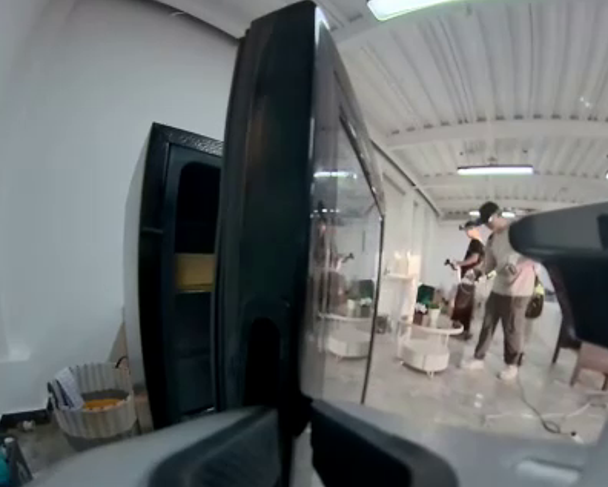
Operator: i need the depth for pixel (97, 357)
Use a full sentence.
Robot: In camera coordinates, pixel (97, 357) has a depth of 0.931 m.
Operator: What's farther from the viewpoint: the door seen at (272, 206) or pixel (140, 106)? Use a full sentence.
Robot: From the camera's viewpoint, the farther of the door seen at (272, 206) and pixel (140, 106) is pixel (140, 106).
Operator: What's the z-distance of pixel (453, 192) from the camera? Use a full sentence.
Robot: Relative to the camera, pixel (453, 192) sits at a depth of 4.739 m.
